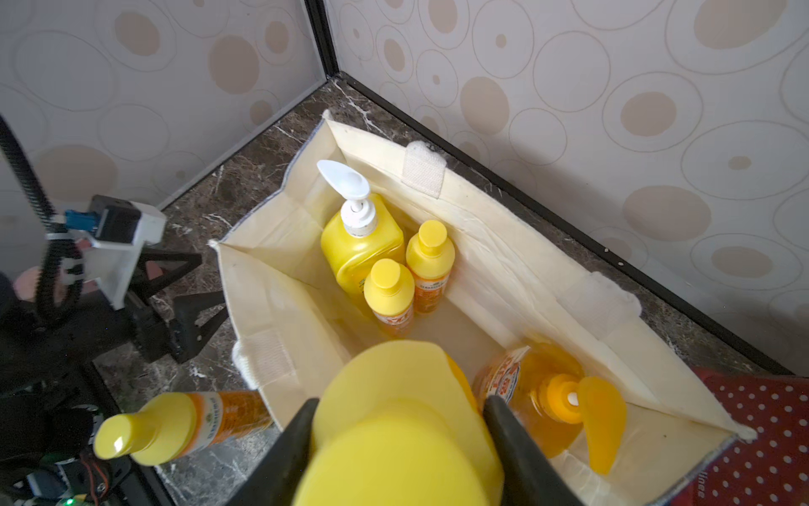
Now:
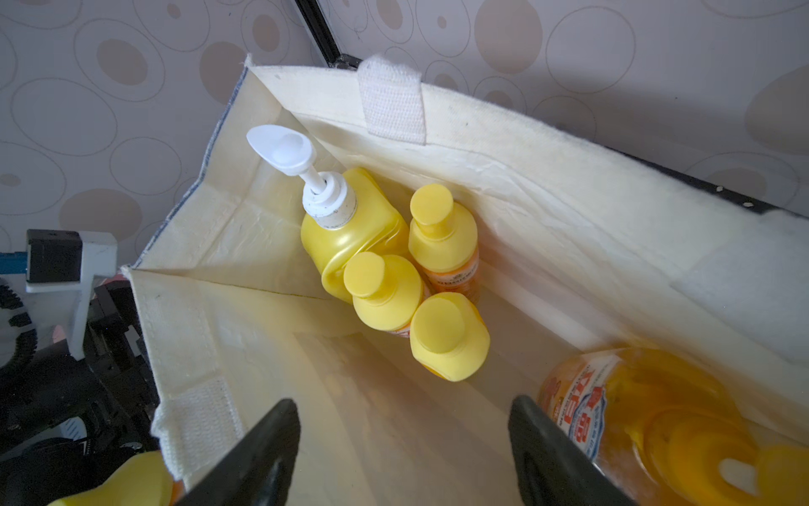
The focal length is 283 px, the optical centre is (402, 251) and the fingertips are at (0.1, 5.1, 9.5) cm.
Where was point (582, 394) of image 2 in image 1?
[506, 369]
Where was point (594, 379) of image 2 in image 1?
[514, 360]
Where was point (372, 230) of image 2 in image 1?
[385, 242]
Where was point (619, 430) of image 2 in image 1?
[525, 385]
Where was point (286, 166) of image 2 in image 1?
[350, 195]
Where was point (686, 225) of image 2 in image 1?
[563, 273]
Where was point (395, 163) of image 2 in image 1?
[409, 201]
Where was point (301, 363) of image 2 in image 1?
[319, 330]
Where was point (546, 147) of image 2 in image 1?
[507, 221]
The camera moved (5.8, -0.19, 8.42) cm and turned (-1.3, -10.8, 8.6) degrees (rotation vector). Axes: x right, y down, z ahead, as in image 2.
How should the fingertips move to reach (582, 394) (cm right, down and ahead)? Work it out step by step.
In image 1: (506, 369)
Lens distortion: small
Corrected for the turn = (506, 369) rotated by (1.3, 10.8, -8.6) degrees = (589, 350)
Parallax in y = 350 - 394 = -44 px
Pixels from centre = 350 - 251 = 99 px
Depth = (focal length * move down - pixels from centre * move ahead) / parallax = (283 * (-0.19) - 99 * 8.42) / (-44) = (-53.77 - 833.58) / (-44) = -887.35 / (-44) = 20.2 cm
Right of the camera: about 12.8 cm
Down from the camera: about 9.5 cm
From the fingertips = (right, down, depth) - fingertips = (12.8, 9.5, 20.2) - (0.1, 5.1, 9.5) = (12.7, 4.4, 10.7) cm
Would the fingertips close on that exact spot? no
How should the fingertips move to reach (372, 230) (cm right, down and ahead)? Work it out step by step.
In image 1: (385, 242)
Lens distortion: small
Corrected for the turn = (385, 242) rotated by (1.3, 10.8, -8.6) degrees = (437, 234)
Parallax in x = 437 - 372 = 65 px
Pixels from centre = 437 - 402 = 35 px
Depth = (focal length * move right - pixels from centre * move ahead) / parallax = (283 * 5.8 - 35 * 8.42) / 65 = (1641.4 - 294.7) / 65 = 1346.7 / 65 = 20.7 cm
Right of the camera = (x - centre x) * depth / focal length = (372 - 402) * 20.7 / 283 = -2.2 cm
Down from the camera = (y - centre y) * depth / focal length = (230 - 251) * 20.7 / 283 = -1.5 cm
From the fingertips = (right, down, depth) - fingertips = (-2.2, -1.5, 20.7) - (0.1, 5.1, 9.5) = (-2.3, -6.6, 11.2) cm
Would the fingertips close on that exact spot? no
